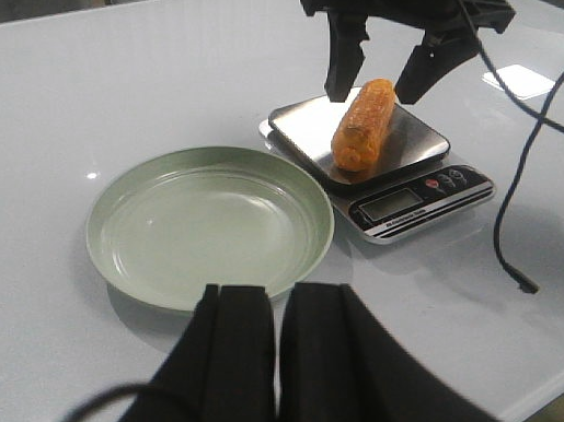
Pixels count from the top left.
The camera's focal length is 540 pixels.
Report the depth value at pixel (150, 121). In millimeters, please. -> About 598 millimeters
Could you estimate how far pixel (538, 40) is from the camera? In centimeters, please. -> About 78.8 centimeters
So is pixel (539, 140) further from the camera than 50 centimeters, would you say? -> Yes
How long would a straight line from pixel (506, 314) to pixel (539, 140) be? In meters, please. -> About 0.263 meters
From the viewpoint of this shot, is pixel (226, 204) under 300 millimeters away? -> No
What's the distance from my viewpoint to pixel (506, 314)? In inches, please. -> About 16.2 inches
